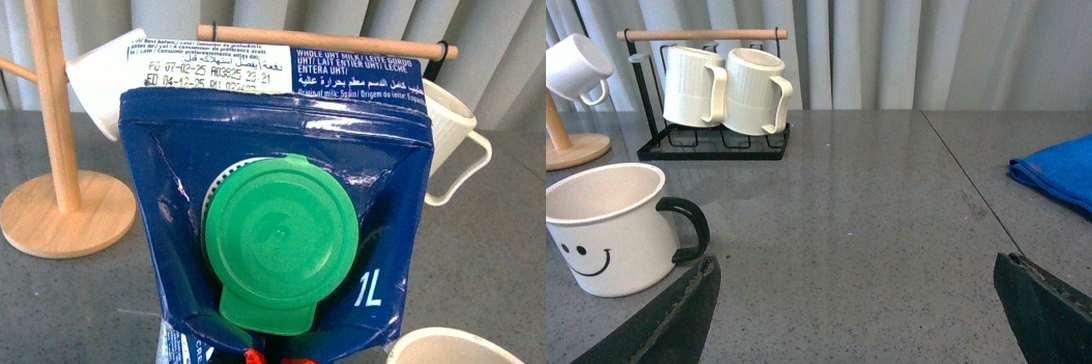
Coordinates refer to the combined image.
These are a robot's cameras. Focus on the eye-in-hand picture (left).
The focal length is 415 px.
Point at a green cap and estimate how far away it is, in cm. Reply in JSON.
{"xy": [280, 239], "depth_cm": 7.7}
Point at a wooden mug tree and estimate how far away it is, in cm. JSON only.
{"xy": [64, 183], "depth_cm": 37.6}
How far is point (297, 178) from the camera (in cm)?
7.9
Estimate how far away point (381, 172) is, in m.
0.086
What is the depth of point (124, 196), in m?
0.427
